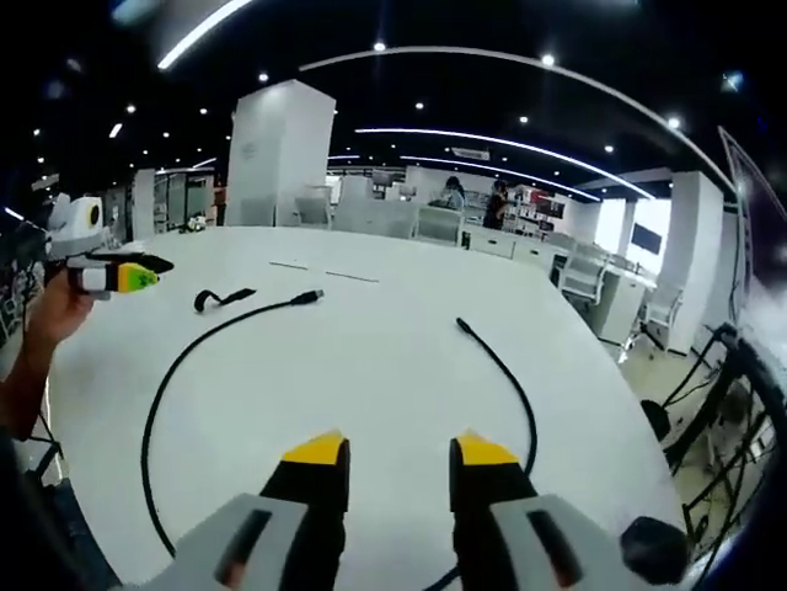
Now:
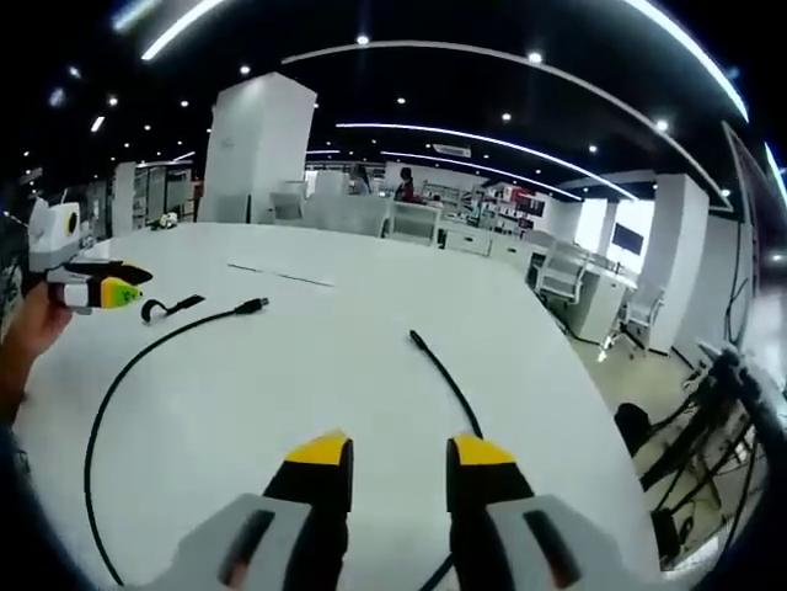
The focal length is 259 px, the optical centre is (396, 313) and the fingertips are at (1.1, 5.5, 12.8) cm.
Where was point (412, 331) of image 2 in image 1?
[458, 319]
